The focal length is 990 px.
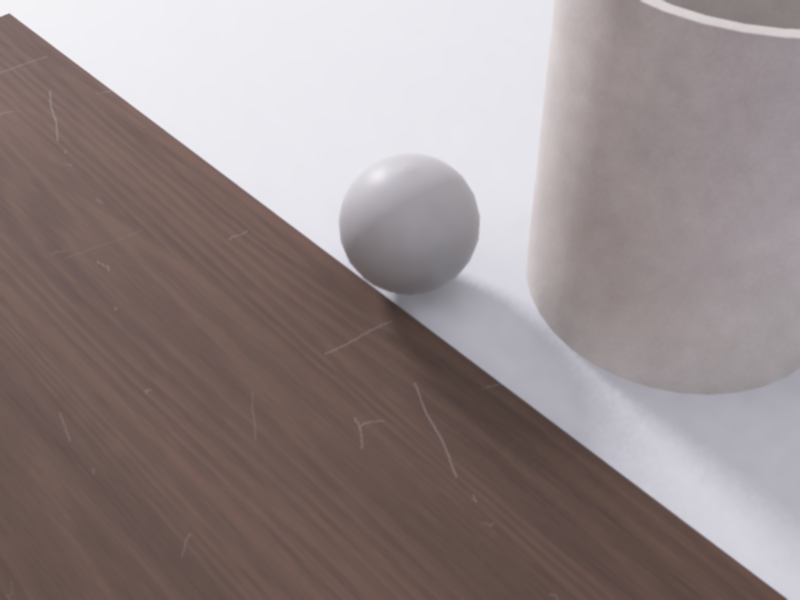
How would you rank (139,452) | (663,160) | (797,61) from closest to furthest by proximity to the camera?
(797,61) < (663,160) < (139,452)

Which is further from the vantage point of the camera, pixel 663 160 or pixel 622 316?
pixel 622 316

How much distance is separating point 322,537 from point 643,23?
13.5 cm

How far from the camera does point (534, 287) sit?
28.4 centimetres

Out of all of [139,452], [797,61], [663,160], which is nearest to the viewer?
[797,61]

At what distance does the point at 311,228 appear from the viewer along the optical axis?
12.25 inches

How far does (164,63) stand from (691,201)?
23.0 centimetres

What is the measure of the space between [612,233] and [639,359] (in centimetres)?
4.0

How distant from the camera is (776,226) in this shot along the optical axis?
0.220 m

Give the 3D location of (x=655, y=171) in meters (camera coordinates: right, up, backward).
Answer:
(0.056, 0.028, -0.219)

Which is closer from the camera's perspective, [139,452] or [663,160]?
[663,160]

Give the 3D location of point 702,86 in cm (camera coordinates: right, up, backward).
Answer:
(6.1, 4.3, -19.9)

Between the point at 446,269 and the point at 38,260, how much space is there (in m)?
0.126

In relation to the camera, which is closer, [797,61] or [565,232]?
[797,61]

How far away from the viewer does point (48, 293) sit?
0.954ft

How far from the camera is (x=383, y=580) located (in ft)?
0.743

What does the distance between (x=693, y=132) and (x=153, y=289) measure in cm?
16.1

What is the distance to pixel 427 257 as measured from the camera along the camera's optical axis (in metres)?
0.263

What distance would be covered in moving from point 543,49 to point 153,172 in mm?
155

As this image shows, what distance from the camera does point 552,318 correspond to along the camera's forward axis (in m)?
0.277

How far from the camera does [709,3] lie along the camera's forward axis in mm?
275

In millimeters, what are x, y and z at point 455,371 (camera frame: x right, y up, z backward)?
(15, -19, -268)

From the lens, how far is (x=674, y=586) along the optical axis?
224 mm
